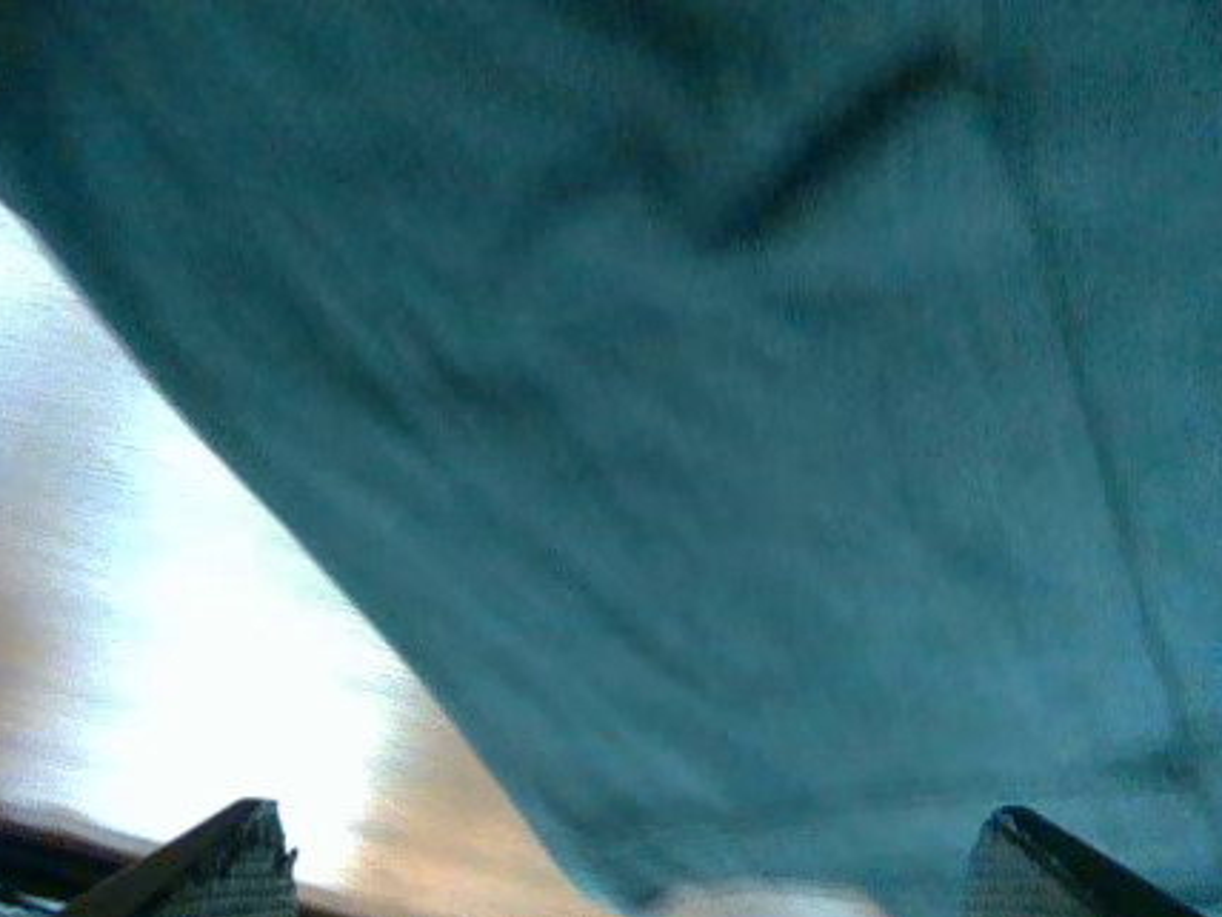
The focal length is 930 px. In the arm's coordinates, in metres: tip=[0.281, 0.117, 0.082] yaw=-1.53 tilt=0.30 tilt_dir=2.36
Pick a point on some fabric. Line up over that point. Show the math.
Fabric: at (786, 355)
Where the gripper would land: (747, 403)
Offset right in the image ~ 0.005 m
Offset up in the image ~ 0.011 m
Image right, in the arm's axes = (cos(yaw), sin(yaw)) = (cos(-1.53), sin(-1.53)) = (0.041, -0.999)
Image up, in the arm's axes = (-sin(yaw), cos(yaw)) = (0.999, 0.041)
Move = offset right * image right + offset up * image up = 0.005 * (0.041, -0.999) + 0.011 * (0.999, 0.041) = (0.011, -0.005) m
Goal = tip + move = (0.281, 0.117) + (0.011, -0.005) = (0.292, 0.112) m
Distance to move = sqrt(0.011**2 + (-0.005)**2) = 0.012 m
Lined up before moving (within 0.02 m)? 0.012 < 0.02, so yes
